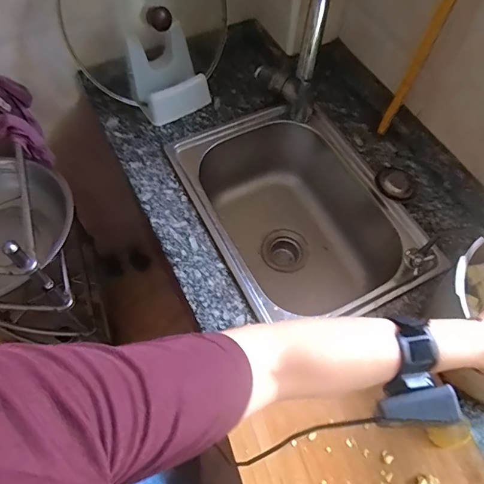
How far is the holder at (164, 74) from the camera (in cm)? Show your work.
Endpoints: (133, 36), (172, 122)
Actual size ~ 19.9 cm
Size in pixels = sqrt((172 - 133)**2 + (122 - 36)**2) = 94 px
Focal length ~ 400 px
Distance = focal length * actual size / size in pixels = 400 * 19.9 / 94 = 84.7 cm
